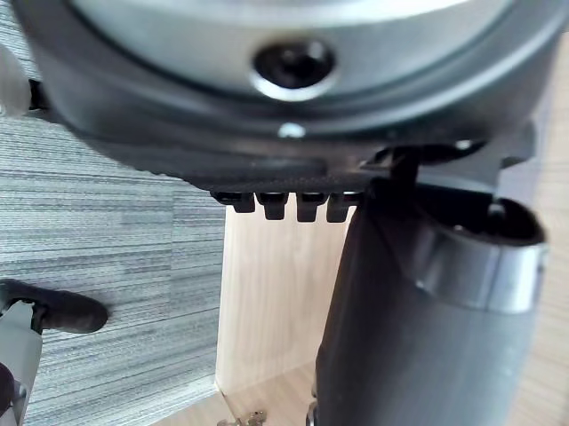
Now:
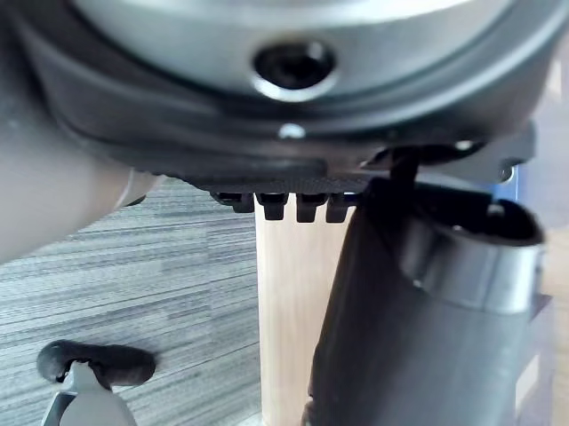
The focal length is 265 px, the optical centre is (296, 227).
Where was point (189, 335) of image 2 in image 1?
[146, 292]
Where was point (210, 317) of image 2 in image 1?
[169, 277]
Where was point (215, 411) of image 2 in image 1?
[167, 368]
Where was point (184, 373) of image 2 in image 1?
[137, 328]
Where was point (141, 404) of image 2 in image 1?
[90, 353]
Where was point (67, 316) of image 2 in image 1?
[16, 256]
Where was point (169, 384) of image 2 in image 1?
[120, 337]
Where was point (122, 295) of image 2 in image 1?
[76, 243]
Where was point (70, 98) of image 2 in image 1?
on the gripper
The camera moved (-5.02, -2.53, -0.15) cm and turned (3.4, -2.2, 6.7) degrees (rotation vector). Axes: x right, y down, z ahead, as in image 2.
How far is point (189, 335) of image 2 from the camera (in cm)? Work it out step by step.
In image 1: (146, 292)
Lens distortion: small
With the camera's turn undone = (146, 292) rotated by (-3.4, 2.2, -6.7) degrees = (166, 324)
Shift in x = 166 - 189 = -23 px
Pixels from centre = 166 - 296 = -130 px
Depth = (focal length * move right - pixels from centre * move ahead) / shift = (265 * (-5.02) - (-130) * (-0.15)) / (-23) = (-1330.3 - 19.5) / (-23) = -1349.8 / (-23) = 58.7 cm
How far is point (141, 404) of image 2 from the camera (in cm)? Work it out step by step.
In image 1: (90, 353)
Lens distortion: small
With the camera's turn undone = (90, 353) rotated by (-3.4, 2.2, -6.7) degrees = (116, 392)
Shift in x = 116 - 141 = -25 px
Pixels from centre = 116 - 296 = -180 px
Depth = (focal length * move right - pixels from centre * move ahead) / shift = (265 * (-5.02) - (-180) * (-0.15)) / (-25) = (-1330.3 - 27) / (-25) = -1357.3 / (-25) = 54.3 cm
